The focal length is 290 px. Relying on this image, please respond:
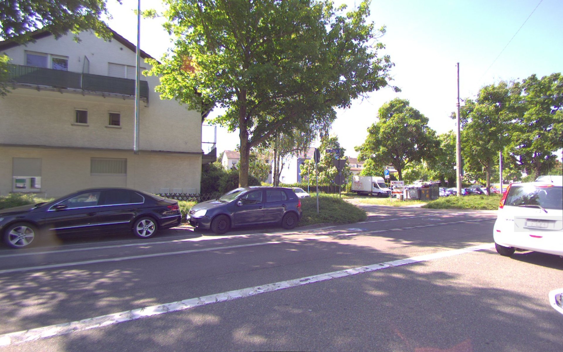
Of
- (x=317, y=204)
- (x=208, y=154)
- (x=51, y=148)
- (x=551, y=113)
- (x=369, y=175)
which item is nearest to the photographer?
(x=317, y=204)

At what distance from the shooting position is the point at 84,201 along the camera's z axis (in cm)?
890

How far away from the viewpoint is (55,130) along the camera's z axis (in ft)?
51.0

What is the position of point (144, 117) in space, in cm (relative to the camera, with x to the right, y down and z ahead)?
(-831, -346, 1720)

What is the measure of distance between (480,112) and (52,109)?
29.3 m

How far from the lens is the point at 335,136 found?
47.1m

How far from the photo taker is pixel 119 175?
16.7m

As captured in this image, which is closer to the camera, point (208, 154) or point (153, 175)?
point (153, 175)

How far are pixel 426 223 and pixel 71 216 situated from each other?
36.9 feet

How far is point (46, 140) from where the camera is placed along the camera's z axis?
15389 millimetres

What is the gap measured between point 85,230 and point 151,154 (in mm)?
10494

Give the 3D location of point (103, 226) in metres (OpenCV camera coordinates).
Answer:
(-4.81, 1.25, 7.72)

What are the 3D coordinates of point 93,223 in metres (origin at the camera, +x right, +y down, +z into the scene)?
(-5.05, 1.15, 7.68)

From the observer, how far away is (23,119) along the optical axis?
15050 mm

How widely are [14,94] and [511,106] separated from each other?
3309cm

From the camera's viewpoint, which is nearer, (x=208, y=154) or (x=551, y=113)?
(x=208, y=154)

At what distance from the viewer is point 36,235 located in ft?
23.4

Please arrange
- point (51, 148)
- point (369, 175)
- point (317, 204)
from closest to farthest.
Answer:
point (317, 204) < point (51, 148) < point (369, 175)

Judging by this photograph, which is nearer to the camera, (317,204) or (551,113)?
(317,204)

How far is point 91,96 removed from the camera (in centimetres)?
1574

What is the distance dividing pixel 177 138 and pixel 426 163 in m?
58.0

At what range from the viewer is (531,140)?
2741 cm

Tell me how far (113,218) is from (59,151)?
11.0 meters
